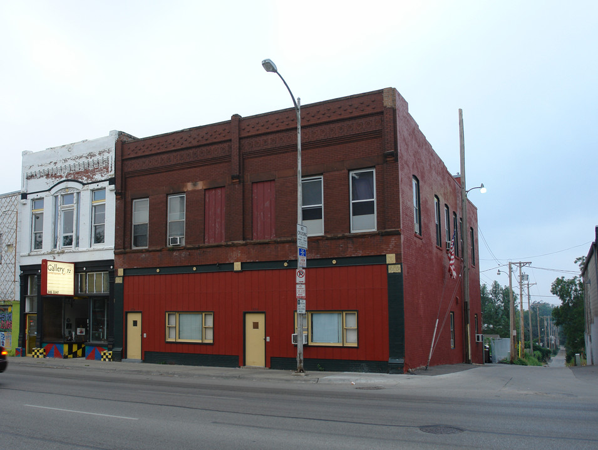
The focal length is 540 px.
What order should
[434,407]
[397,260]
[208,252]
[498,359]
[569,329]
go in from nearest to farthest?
[434,407] < [397,260] < [208,252] < [498,359] < [569,329]

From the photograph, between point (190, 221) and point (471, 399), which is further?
point (190, 221)

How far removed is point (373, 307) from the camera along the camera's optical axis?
18.7 meters

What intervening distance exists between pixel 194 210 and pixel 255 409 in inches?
532

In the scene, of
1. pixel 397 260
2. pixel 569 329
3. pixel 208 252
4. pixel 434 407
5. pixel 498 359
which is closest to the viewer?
pixel 434 407

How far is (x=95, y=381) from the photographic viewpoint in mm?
16688

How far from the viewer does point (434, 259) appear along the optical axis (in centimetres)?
2370

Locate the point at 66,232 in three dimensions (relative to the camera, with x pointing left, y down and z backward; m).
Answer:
(11.87, 0.37, -27.41)

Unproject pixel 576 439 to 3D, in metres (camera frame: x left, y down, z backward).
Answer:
(-4.06, 3.14, -7.88)

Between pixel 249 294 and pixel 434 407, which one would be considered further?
pixel 249 294

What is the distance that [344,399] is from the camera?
12.6 meters

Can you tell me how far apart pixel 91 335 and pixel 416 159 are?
17.4 metres

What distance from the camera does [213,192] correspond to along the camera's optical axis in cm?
2283

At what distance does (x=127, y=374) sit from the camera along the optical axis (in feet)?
66.2

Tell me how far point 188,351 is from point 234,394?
9446 mm

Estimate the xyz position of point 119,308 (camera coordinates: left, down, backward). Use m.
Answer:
(8.22, 3.82, -24.59)

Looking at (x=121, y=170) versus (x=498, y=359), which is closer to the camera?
(x=121, y=170)

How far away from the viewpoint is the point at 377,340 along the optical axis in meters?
18.5

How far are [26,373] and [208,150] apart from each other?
11.1m

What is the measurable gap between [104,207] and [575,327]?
70.5m

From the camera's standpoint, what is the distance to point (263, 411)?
34.6 ft

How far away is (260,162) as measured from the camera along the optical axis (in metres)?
21.8

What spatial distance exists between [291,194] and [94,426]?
13216mm
